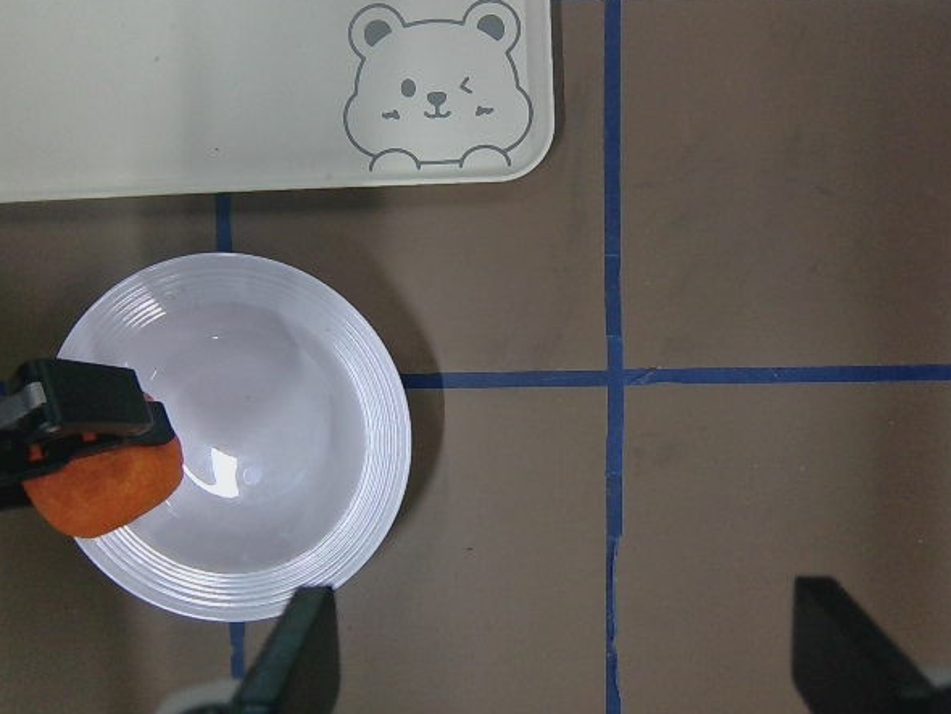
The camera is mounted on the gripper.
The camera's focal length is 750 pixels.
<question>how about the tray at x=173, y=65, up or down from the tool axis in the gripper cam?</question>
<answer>Up</answer>
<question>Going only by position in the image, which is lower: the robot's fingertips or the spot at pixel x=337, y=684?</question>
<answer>The spot at pixel x=337, y=684</answer>
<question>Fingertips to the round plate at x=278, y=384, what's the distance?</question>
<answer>34.2 centimetres</answer>
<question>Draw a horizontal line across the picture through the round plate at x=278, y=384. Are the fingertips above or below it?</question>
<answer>Below</answer>
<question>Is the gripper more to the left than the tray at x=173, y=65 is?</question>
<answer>No</answer>
